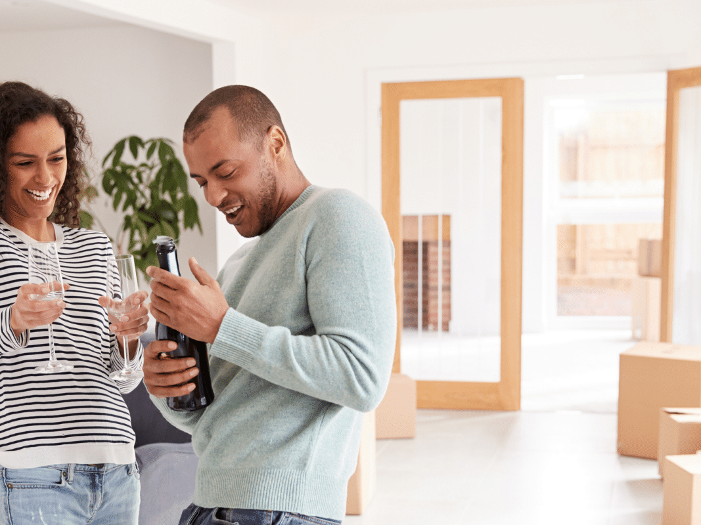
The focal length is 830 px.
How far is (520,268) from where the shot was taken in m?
5.19

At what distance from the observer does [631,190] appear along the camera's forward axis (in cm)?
846

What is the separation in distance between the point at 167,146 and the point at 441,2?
1.83 meters

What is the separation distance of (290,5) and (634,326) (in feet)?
15.7

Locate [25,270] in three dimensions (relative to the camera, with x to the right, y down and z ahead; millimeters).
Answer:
(-546, 13, 1364)

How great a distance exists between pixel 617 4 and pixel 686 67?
533mm

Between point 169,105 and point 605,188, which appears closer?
point 169,105

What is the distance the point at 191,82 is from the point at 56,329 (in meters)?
4.20

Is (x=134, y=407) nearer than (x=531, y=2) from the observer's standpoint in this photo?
Yes

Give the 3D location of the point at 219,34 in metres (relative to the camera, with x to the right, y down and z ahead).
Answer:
(-0.74, -1.28, 4.64)

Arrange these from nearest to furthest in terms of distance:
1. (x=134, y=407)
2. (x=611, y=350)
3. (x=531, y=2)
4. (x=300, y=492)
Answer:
(x=300, y=492) → (x=134, y=407) → (x=531, y=2) → (x=611, y=350)

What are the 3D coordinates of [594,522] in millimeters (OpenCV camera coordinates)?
(976, 1042, 3411)

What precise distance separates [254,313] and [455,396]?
4.48 meters

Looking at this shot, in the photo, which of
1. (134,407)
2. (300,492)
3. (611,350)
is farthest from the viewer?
(611,350)

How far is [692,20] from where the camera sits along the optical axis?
189 inches

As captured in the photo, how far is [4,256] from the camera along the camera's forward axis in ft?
4.44

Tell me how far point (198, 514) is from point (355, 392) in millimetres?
291

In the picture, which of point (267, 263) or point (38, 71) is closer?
point (267, 263)

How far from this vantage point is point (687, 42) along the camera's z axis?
482 centimetres

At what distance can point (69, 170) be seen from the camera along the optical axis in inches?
62.8

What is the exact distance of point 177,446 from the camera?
8.53 ft

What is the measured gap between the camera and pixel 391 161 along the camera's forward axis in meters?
5.22

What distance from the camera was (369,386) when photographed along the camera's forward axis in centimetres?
97
